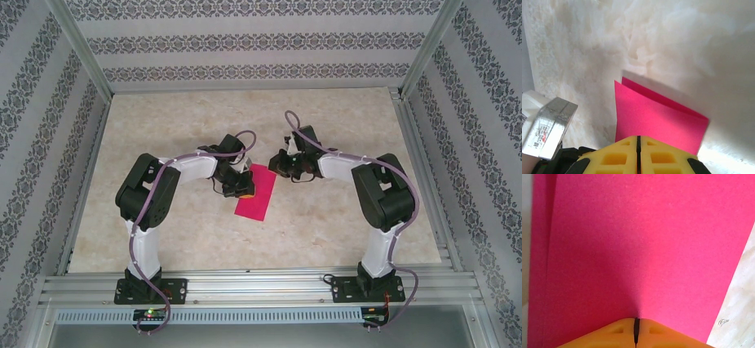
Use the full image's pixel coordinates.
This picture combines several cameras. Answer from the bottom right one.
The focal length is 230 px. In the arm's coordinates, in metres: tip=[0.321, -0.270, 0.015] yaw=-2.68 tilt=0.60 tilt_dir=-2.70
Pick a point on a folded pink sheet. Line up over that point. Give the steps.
Folded pink sheet: pixel (650, 216)
Spot straight below the gripper: (634, 328)
Gap right in the image ≈ 0.004 m
Gap up in the image ≈ 0.048 m
Image right, in the arm's axes = (cos(yaw), sin(yaw)) = (cos(-2.68), sin(-2.68)) = (-0.895, -0.445)
Image up, in the arm's axes = (-sin(yaw), cos(yaw)) = (0.445, -0.895)
Move = gap right · image right + gap up · image up = 0.004 · (-0.895, -0.445) + 0.048 · (0.445, -0.895) = (0.018, -0.045) m
Target = tip + move = (0.321, -0.270) + (0.018, -0.045) = (0.339, -0.315) m
Distance to move = √(0.018² + (-0.045)²) = 0.048 m
Lined up before moving (within 0.02 m)? 0.048 ≥ 0.02, so no
